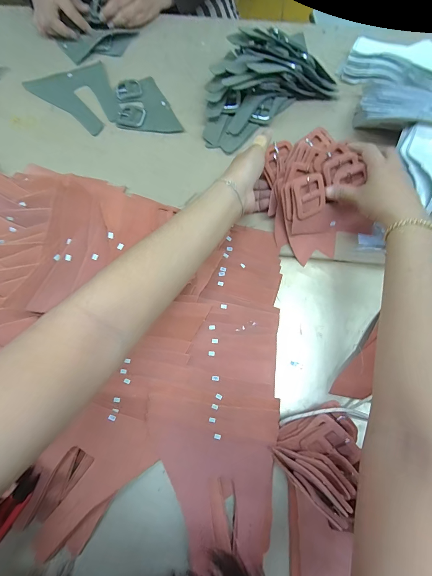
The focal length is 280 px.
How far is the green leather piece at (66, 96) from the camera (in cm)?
53.9
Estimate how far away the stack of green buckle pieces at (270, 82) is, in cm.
48.0
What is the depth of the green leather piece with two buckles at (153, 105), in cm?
51.6
